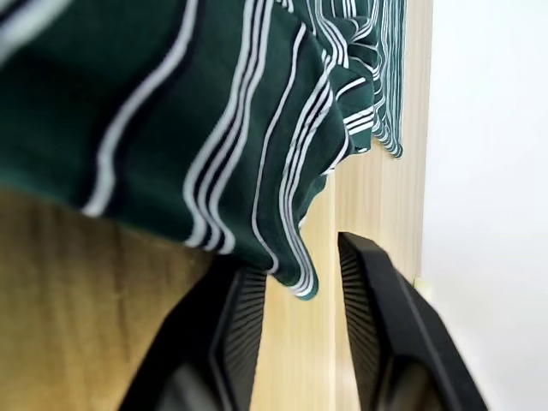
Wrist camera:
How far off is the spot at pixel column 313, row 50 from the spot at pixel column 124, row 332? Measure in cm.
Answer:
around 12.1 centimetres
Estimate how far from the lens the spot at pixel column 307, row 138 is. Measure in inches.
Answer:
around 4.5 inches
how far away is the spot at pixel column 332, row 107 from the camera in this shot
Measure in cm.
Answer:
around 12.3 centimetres
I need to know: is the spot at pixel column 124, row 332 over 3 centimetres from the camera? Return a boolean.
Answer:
true
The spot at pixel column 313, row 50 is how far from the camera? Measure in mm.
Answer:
around 105 millimetres
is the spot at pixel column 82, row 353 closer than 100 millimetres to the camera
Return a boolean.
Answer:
true
